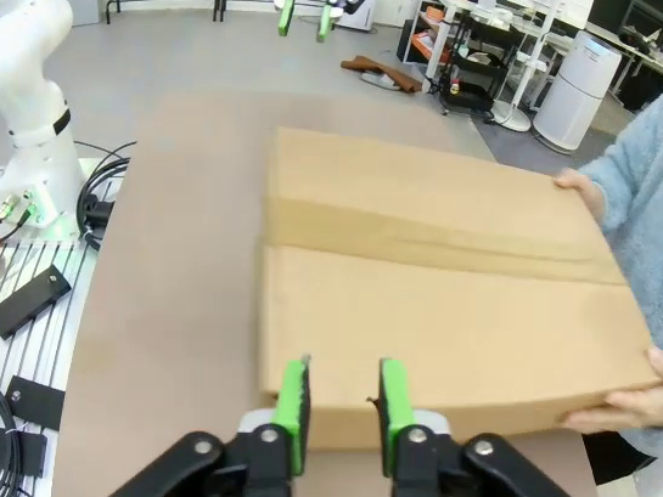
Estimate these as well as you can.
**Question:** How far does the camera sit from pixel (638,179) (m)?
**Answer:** 0.51 m

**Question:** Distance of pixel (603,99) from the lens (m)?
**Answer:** 4.16 m

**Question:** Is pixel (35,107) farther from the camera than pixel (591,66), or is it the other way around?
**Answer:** pixel (591,66)

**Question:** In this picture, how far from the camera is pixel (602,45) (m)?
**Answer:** 2.27 m

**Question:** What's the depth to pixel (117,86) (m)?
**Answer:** 2.39 m

